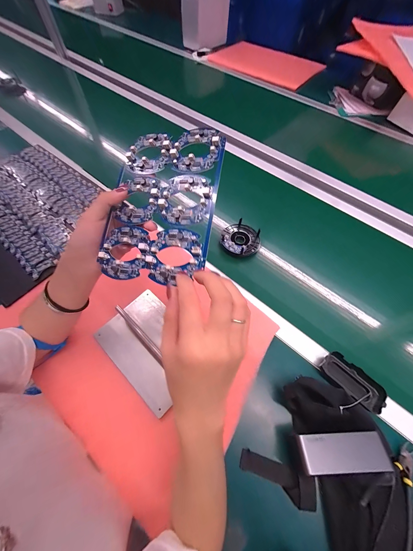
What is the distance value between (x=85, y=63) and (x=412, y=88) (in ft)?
4.672

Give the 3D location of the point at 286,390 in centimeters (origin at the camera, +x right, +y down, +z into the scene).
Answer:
(13.3, 19.3, 35.4)

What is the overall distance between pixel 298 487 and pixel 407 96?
1254mm

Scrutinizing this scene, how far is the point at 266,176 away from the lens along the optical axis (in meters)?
0.687

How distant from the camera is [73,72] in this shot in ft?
3.370

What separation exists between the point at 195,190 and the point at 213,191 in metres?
0.025

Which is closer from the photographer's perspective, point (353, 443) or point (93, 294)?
point (353, 443)

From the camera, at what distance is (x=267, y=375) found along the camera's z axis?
1.325 ft

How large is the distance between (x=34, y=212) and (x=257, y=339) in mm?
646

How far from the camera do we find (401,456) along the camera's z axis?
1.116 ft

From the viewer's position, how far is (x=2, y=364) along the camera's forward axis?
0.294 metres

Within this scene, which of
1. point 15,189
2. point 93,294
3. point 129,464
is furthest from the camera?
point 15,189

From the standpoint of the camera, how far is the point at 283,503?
31.8 centimetres

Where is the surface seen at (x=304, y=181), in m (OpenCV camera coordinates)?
(0.325, -0.311, 0.700)

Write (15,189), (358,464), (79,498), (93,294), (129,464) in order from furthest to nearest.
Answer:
(15,189), (93,294), (129,464), (358,464), (79,498)

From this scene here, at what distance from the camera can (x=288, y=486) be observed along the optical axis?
32.9 centimetres

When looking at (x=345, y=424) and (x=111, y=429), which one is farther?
(x=111, y=429)

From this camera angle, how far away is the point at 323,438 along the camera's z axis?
0.317 meters

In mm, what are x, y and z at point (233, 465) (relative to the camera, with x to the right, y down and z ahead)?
(43, 306, 340)

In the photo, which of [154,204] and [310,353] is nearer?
[154,204]

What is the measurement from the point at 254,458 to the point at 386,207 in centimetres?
75.6

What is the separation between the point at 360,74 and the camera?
883mm

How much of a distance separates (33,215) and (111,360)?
45.0 cm
